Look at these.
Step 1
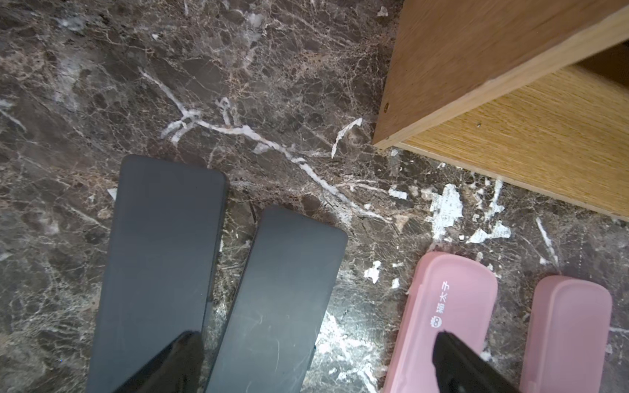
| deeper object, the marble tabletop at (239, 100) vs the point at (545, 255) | point at (545, 255) |
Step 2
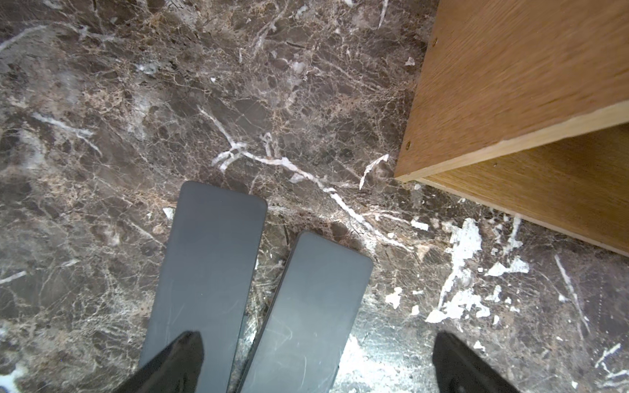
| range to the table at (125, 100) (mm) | 216 |
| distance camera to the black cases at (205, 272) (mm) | 188 |
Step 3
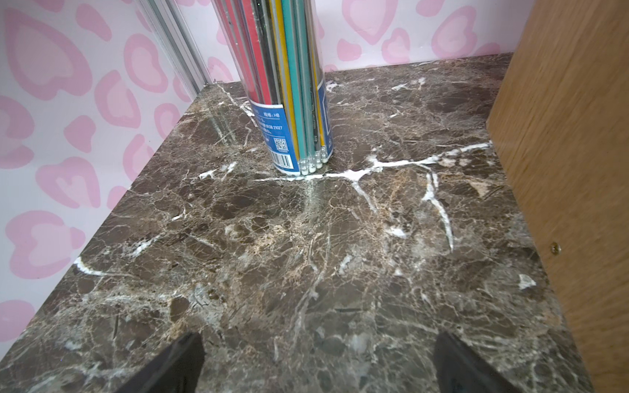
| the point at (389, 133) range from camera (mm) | 258 |
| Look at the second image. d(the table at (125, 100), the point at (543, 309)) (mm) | 438 |
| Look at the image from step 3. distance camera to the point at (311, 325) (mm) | 158 |
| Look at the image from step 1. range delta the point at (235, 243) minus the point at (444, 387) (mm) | 112 |
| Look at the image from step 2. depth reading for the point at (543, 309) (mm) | 245 |
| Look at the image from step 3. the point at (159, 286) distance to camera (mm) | 197 |
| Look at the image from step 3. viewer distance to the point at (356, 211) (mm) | 206 |
